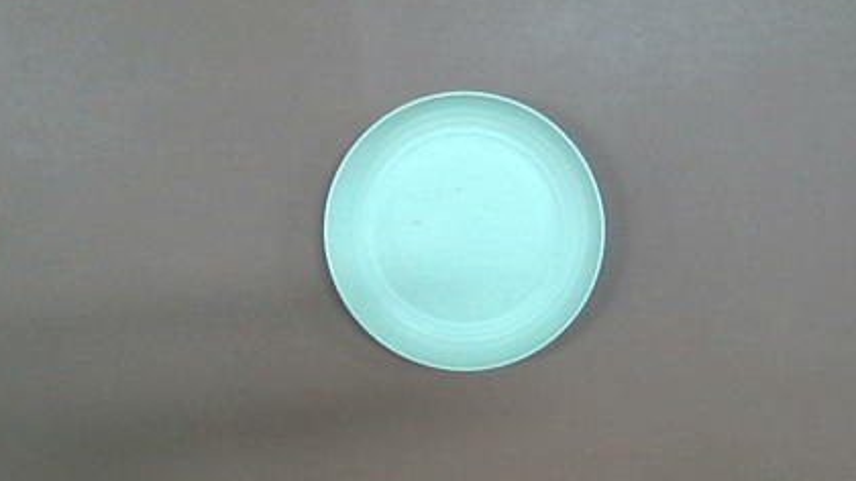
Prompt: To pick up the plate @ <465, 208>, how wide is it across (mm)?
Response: 226 mm

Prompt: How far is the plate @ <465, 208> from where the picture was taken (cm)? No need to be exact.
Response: 65 cm

